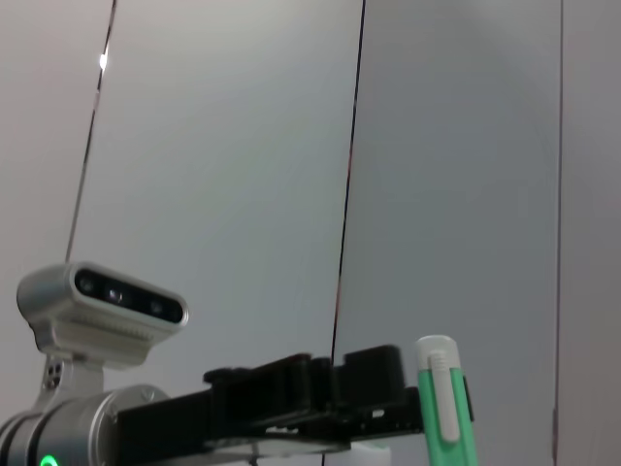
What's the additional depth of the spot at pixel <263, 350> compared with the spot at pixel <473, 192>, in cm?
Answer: 14.4 centimetres.
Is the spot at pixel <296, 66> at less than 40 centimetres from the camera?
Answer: No.
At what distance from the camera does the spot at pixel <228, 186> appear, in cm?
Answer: 87.1 centimetres.
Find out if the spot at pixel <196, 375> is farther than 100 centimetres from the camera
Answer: No.
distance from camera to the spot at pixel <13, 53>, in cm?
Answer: 76.1 centimetres.
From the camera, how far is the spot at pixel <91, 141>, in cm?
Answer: 79.4 centimetres.
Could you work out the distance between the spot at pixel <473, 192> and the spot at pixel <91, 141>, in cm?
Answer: 50.4 centimetres.
